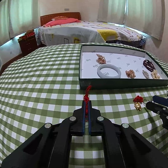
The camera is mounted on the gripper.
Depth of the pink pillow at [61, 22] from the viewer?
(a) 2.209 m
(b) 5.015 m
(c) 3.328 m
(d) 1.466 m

d

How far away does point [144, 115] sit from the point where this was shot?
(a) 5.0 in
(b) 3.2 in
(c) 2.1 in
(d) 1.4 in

a

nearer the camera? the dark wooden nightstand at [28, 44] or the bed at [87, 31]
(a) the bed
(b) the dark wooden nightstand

a

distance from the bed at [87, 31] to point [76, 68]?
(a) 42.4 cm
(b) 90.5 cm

a

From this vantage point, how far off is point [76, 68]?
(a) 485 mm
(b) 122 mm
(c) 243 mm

c

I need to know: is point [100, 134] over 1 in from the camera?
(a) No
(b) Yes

b

